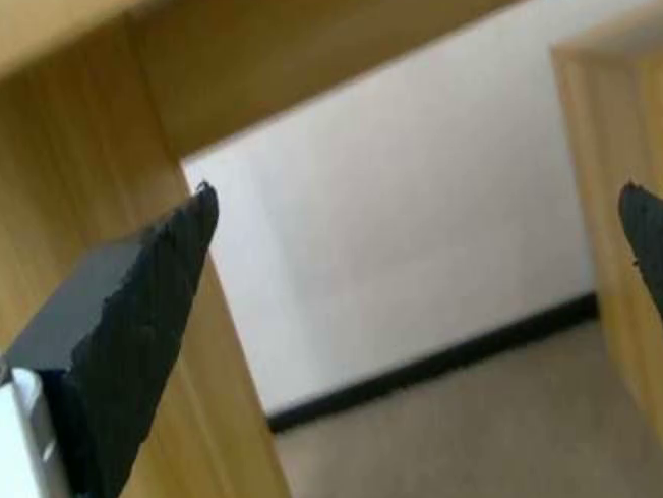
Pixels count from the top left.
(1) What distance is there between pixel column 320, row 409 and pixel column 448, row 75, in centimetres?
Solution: around 64.5 cm
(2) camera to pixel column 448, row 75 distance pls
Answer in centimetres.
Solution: around 96.2 cm
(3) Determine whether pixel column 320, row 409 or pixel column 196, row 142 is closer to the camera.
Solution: pixel column 196, row 142
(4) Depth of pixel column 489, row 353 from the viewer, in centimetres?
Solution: around 107.6 cm
